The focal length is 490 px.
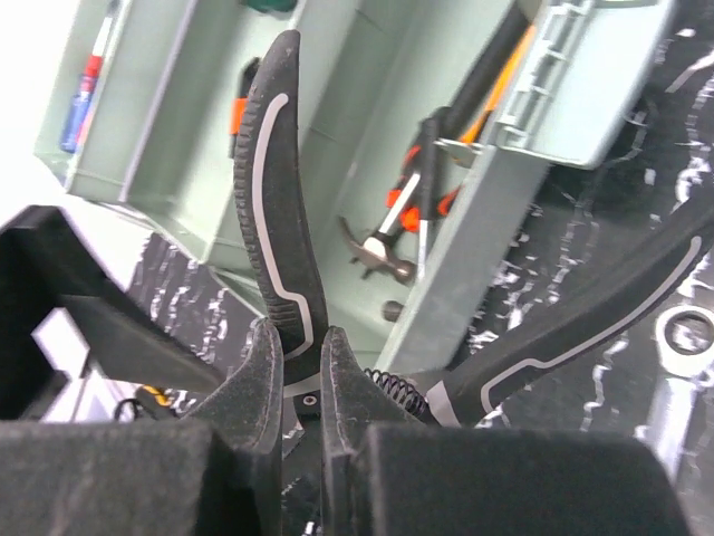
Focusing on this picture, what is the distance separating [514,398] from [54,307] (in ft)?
0.978

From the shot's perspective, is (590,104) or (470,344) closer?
(590,104)

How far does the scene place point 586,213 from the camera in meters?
0.347

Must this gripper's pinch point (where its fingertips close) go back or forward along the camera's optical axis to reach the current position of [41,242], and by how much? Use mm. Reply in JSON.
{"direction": "forward", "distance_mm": 55}

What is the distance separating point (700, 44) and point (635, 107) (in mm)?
48

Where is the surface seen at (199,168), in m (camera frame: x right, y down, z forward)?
(-0.148, -0.093, 0.441)

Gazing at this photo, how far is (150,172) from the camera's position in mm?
437

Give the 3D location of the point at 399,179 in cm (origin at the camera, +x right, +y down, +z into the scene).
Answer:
(3.6, -7.7, 42.8)

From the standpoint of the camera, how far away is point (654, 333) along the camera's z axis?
309 millimetres

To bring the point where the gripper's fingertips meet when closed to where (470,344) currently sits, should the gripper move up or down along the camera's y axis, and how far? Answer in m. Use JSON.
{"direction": "down", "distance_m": 0.040}

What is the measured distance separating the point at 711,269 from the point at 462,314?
0.477 ft

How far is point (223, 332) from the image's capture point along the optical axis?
0.579m

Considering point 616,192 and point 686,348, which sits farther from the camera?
point 616,192

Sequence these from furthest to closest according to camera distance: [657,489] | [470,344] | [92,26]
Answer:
[92,26] > [470,344] > [657,489]

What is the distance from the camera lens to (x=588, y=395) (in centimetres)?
32.4

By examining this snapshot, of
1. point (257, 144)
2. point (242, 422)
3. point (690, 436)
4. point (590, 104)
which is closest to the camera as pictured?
point (242, 422)

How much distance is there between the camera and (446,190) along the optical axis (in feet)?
1.309

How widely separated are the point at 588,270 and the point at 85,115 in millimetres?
486

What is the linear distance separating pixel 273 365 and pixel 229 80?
1.295ft

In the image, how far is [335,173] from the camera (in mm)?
477

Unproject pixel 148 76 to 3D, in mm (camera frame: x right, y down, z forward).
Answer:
(-170, -157, 381)

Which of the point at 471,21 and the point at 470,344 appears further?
the point at 471,21

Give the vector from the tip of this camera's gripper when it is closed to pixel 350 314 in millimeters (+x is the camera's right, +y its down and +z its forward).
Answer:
(15, 24, 307)

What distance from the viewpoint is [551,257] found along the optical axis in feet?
1.170

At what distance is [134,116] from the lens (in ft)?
1.256

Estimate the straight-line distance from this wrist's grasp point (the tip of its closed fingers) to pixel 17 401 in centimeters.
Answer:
15.0

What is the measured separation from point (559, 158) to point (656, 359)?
14.1 cm
